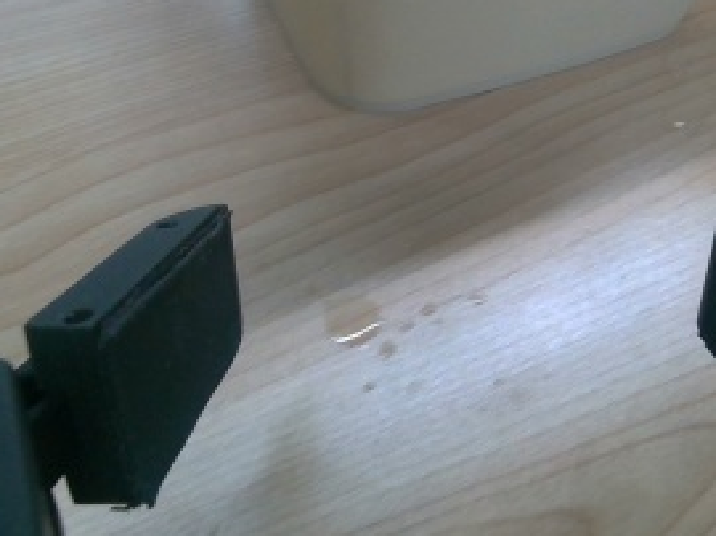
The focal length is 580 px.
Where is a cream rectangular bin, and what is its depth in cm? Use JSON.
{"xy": [433, 11], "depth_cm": 15.5}
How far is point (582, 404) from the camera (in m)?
0.136
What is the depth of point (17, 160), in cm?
16.9
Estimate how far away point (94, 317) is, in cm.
6.8
